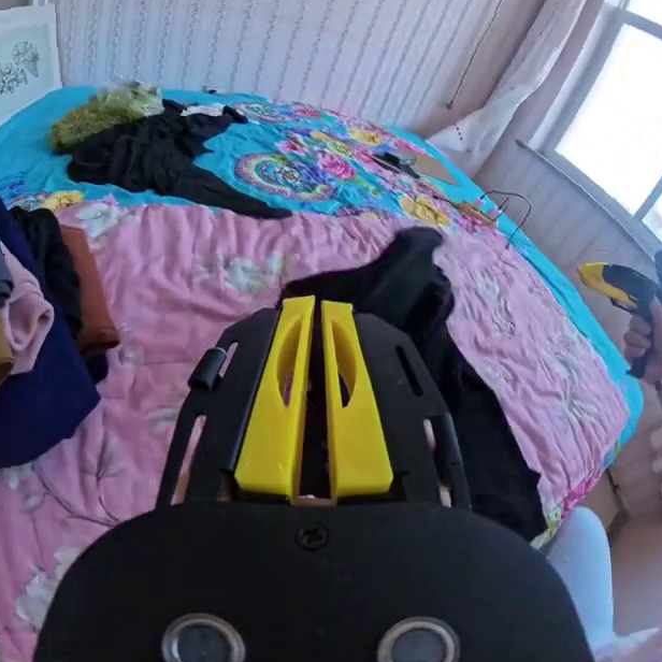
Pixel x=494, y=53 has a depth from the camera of 1.778 meters.
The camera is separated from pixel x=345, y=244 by 1.003 meters.
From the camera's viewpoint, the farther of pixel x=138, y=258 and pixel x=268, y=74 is pixel x=268, y=74.
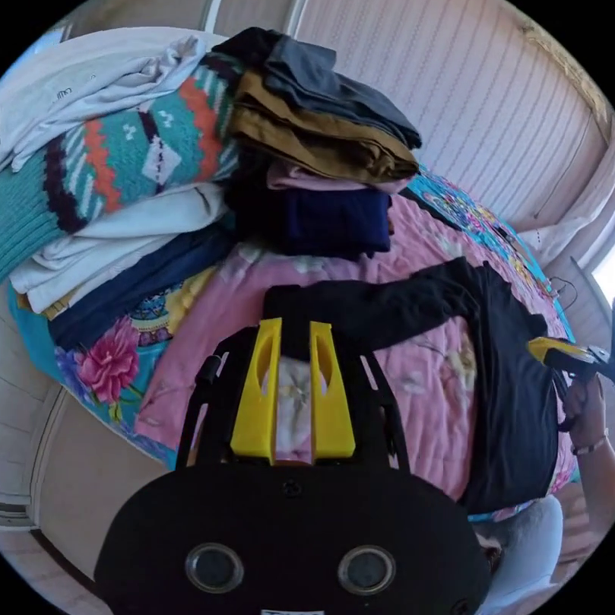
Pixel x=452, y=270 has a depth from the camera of 0.307 meters.
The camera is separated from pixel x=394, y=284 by 0.252 meters.
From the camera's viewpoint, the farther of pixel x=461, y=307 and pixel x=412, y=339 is pixel x=461, y=307.
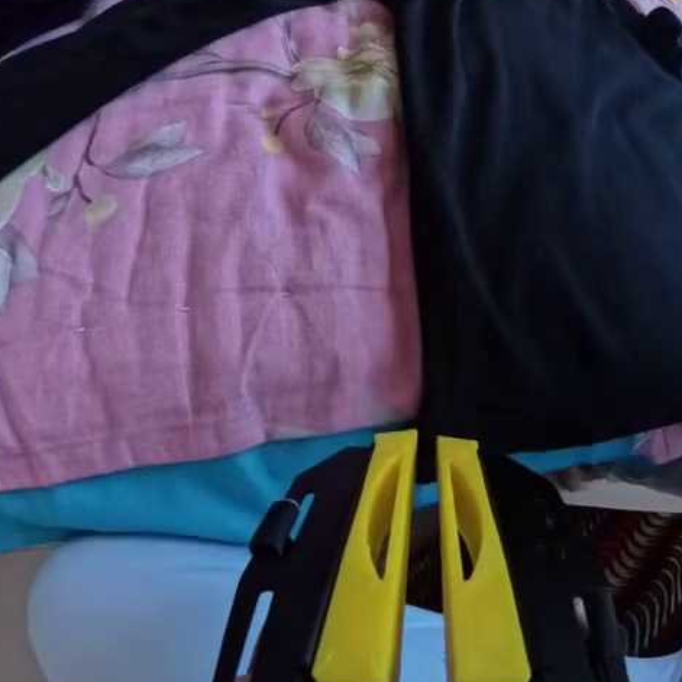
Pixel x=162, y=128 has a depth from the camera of 0.316 meters.
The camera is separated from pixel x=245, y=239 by 0.298 meters.
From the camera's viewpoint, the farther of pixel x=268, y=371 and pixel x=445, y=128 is pixel x=445, y=128.
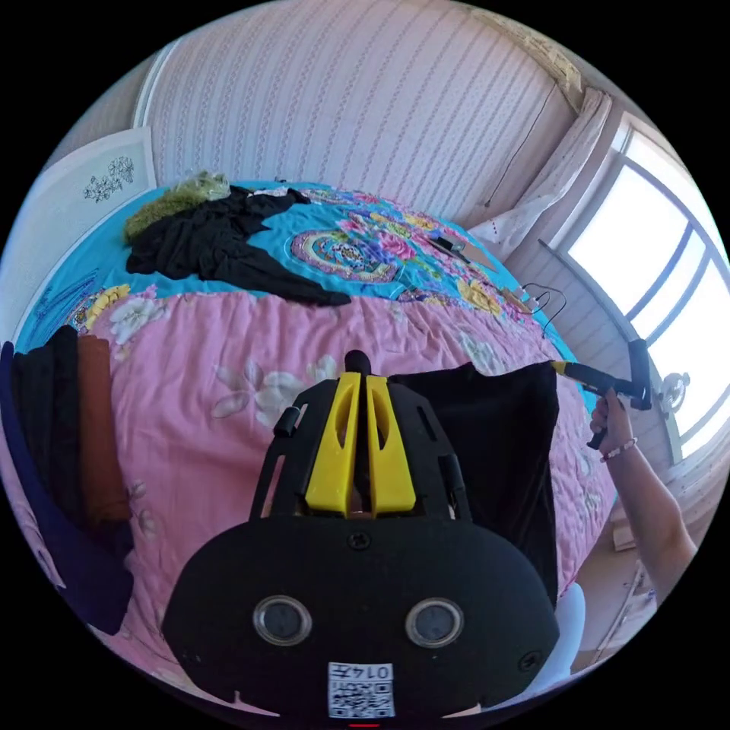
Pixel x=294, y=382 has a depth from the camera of 0.433 meters.
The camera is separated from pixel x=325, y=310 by 0.577 meters.
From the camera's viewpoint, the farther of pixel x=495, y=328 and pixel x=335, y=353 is pixel x=495, y=328.
